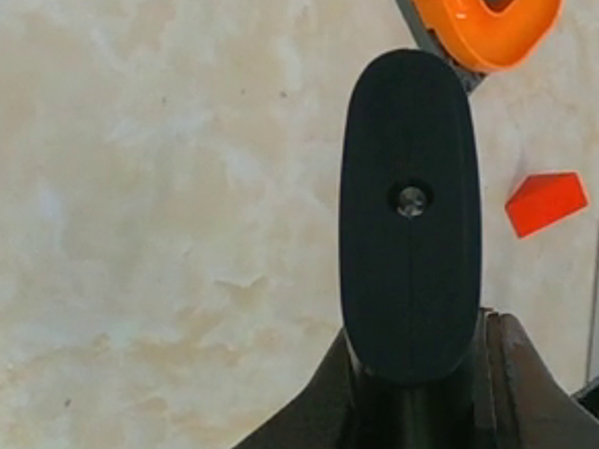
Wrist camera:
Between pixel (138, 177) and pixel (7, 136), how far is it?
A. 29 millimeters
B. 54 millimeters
B. 54 millimeters
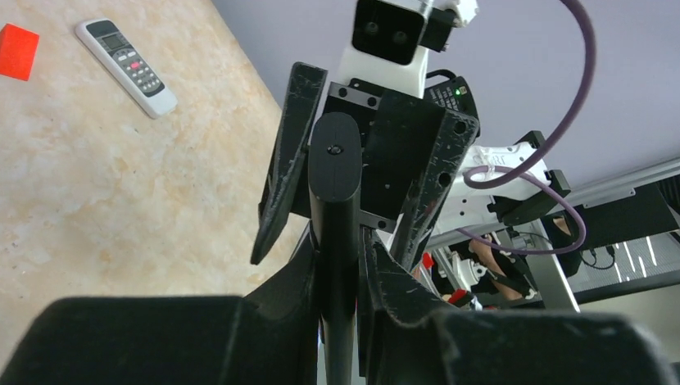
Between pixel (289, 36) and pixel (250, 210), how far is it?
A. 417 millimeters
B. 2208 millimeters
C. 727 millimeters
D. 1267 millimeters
A. 417 millimeters
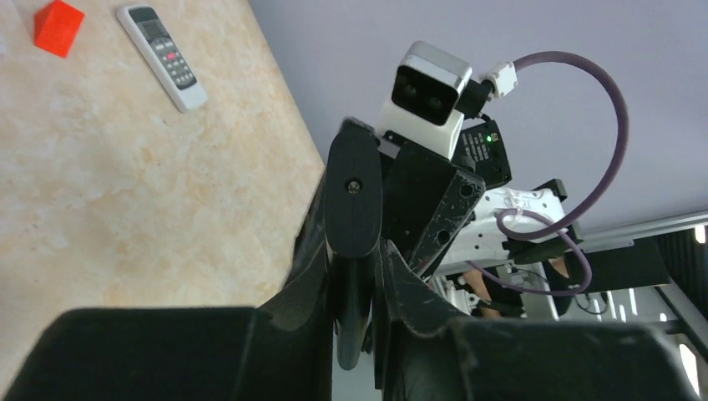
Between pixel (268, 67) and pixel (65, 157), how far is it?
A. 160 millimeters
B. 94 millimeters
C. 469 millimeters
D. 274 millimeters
C. 469 millimeters
